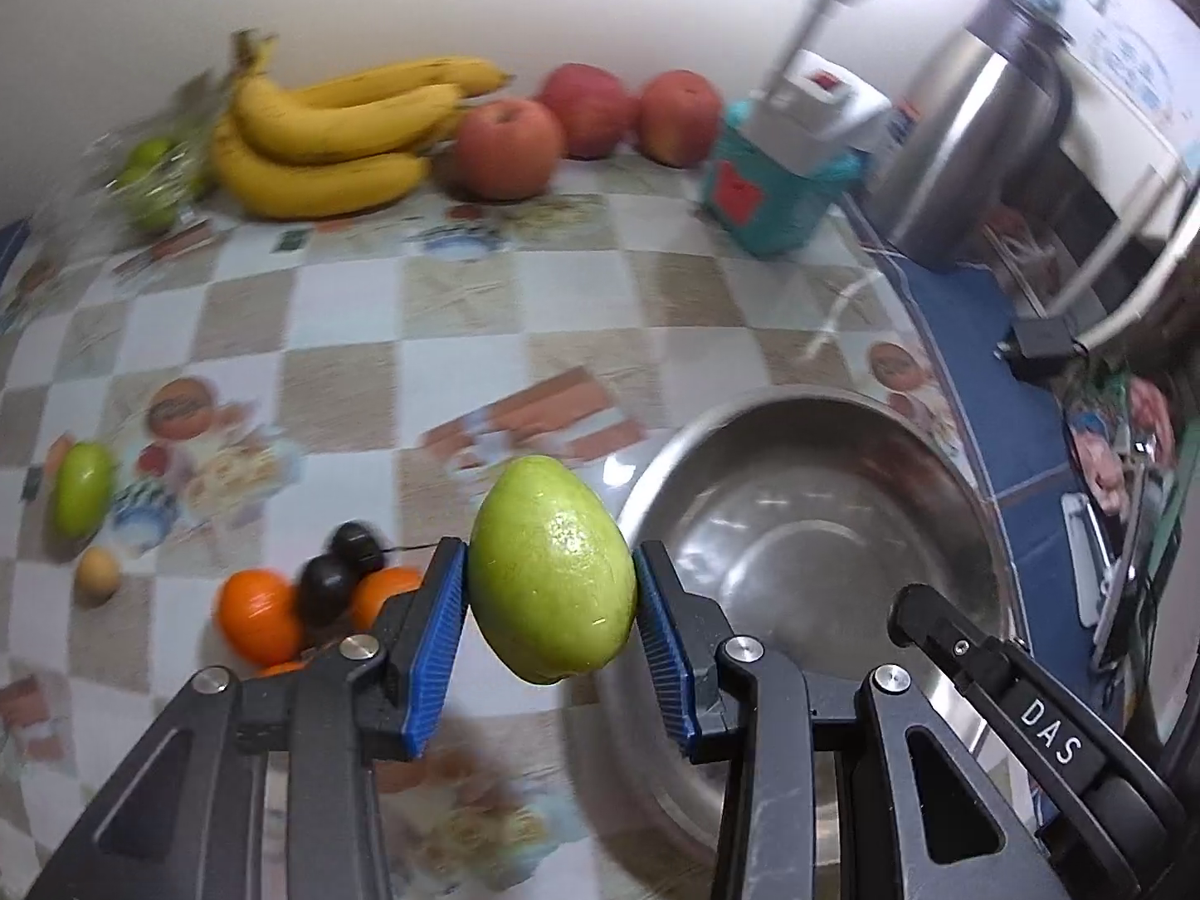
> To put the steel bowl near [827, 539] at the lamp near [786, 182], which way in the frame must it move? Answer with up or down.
up
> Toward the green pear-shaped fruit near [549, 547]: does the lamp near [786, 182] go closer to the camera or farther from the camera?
closer
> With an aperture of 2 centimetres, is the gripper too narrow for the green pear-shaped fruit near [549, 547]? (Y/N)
Y
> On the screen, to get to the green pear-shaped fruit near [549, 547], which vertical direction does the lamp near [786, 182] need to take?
down
